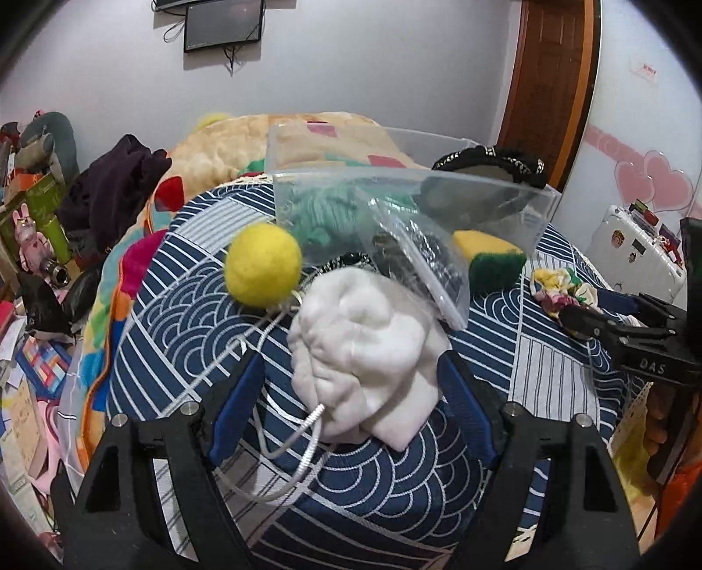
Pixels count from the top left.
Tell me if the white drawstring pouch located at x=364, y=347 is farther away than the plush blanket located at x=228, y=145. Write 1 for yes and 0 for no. 0
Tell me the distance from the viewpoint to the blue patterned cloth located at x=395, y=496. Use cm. Estimated at 8.4 cm.
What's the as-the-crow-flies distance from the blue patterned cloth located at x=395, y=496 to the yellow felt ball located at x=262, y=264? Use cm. Roughly 12.4 cm in a straight line.
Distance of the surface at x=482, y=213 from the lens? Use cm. About 18.8 cm from the camera.
